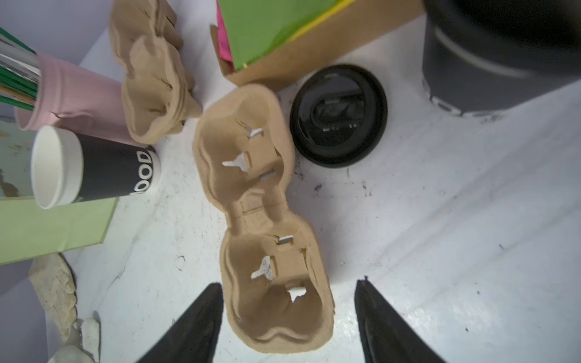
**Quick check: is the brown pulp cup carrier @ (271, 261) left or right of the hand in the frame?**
left

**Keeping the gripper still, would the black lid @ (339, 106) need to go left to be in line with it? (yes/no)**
yes

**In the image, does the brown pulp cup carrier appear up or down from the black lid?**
down

